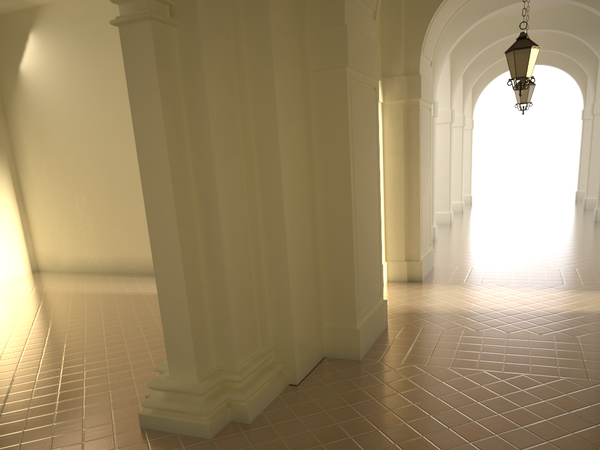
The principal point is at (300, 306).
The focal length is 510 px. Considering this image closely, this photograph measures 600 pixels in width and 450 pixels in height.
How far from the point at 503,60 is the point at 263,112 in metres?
22.5

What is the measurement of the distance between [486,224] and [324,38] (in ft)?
45.6

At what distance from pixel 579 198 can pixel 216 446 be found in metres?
24.1

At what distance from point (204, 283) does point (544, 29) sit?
16380 mm

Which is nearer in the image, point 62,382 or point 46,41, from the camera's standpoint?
point 62,382

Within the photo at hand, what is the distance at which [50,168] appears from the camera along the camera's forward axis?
1390 centimetres

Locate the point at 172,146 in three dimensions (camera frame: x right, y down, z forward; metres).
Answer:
(-1.17, -1.47, 4.70)

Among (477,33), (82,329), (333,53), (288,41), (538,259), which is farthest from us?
(477,33)

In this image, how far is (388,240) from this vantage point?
10.7 meters

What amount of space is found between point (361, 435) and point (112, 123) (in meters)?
11.0

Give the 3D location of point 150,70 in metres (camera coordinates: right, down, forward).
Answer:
(-1.30, -2.06, 4.48)

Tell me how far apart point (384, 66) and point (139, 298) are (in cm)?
679

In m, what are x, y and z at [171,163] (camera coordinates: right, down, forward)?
(-1.17, -1.32, 4.70)

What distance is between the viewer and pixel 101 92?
1259 cm

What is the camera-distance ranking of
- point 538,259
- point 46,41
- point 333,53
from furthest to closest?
point 46,41 > point 538,259 > point 333,53

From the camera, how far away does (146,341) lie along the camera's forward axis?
8.12 m

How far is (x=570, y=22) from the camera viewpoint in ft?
52.2

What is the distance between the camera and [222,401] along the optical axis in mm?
5275

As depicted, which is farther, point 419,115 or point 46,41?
point 46,41

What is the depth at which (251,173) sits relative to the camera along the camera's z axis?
5.46m

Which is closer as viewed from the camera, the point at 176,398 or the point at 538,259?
the point at 176,398

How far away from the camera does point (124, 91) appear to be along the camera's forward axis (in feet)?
40.4

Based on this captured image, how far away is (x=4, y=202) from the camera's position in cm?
1411
